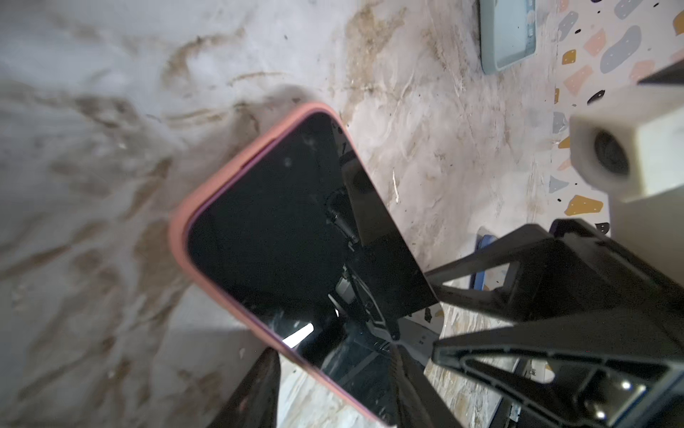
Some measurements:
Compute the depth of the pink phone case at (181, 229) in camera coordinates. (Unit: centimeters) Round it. Around 7cm
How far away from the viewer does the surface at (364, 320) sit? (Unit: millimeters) Around 108mm
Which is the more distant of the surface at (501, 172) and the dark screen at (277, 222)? The surface at (501, 172)
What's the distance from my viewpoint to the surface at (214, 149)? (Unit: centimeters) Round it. Around 8cm
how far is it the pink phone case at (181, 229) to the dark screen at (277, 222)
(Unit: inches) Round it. Around 1in
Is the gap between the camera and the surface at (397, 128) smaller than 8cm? No
